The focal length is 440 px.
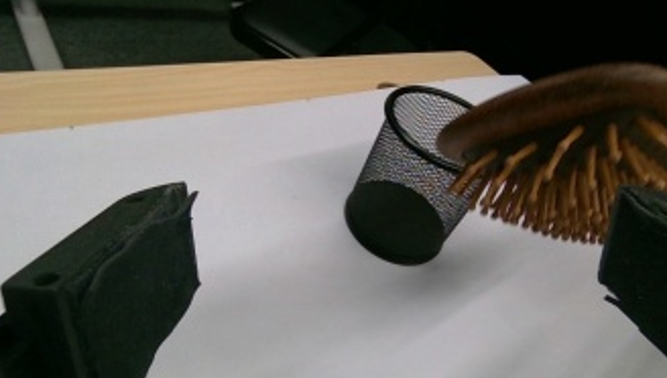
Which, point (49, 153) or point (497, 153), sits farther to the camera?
point (49, 153)

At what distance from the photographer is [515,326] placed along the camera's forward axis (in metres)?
0.311

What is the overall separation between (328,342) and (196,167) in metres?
0.161

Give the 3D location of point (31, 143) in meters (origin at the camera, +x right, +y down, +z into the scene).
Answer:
(-0.198, -0.030, 0.307)

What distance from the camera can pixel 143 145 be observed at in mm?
334

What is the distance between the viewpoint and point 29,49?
4.370 ft

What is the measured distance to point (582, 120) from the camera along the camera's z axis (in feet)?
0.428

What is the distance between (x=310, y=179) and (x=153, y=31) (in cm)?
154.4

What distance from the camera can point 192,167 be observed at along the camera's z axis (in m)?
0.332

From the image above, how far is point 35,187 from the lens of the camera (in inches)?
11.14

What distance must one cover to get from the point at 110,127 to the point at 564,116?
31.2 cm

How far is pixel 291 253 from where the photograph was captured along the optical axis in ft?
0.991

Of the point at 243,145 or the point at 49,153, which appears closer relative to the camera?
the point at 49,153

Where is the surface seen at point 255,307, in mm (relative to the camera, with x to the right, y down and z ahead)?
(-46, 71, 266)

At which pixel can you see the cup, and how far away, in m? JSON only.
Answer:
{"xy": [407, 187], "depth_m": 0.279}

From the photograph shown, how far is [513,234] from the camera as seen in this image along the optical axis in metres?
0.384

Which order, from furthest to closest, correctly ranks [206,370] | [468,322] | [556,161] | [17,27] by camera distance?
1. [17,27]
2. [468,322]
3. [206,370]
4. [556,161]

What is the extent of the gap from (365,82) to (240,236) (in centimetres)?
30.6
